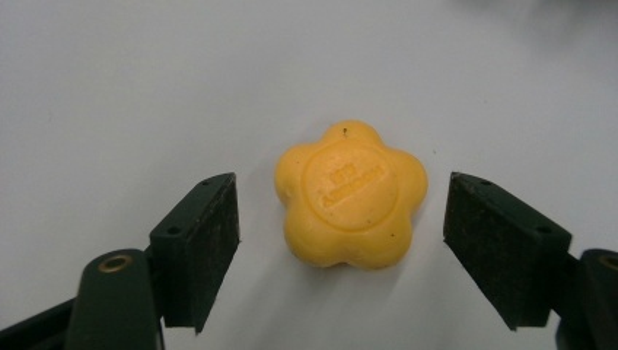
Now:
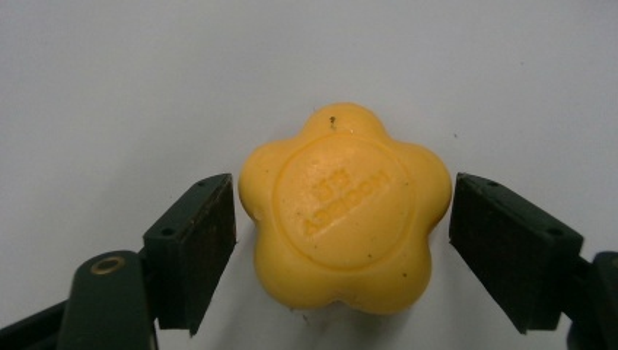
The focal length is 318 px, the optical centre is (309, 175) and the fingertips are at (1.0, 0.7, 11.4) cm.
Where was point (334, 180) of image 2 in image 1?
[345, 171]
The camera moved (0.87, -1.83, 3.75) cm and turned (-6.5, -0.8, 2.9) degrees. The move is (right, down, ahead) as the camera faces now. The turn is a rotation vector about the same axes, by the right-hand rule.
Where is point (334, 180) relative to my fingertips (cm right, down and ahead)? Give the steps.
Match in image 1: (345, 171)
Lens distortion: small
With the camera's turn undone = (345, 171) rotated by (6.5, 0.8, -2.9) degrees = (349, 133)
Parallax in y = 133 - 180 = -47 px
Pixels from centre = 133 - 175 = -42 px
Depth = (focal length * move down - pixels from centre * move ahead) / parallax = (318 * (-1.83) - (-42) * 3.75) / (-47) = (-581.94 - (-157.5)) / (-47) = -424.44 / (-47) = 9.0 cm
Right of the camera = (x - centre x) * depth / focal length = (334 - 309) * 9.0 / 318 = 0.7 cm
Down from the camera = (y - centre y) * depth / focal length = (180 - 175) * 9.0 / 318 = 0.1 cm
From the fingertips = (right, down, depth) - fingertips = (0.7, 0.1, 9.0) - (1.0, 0.7, 11.4) = (-0.3, -0.6, -2.4) cm
Between the fingers? maybe
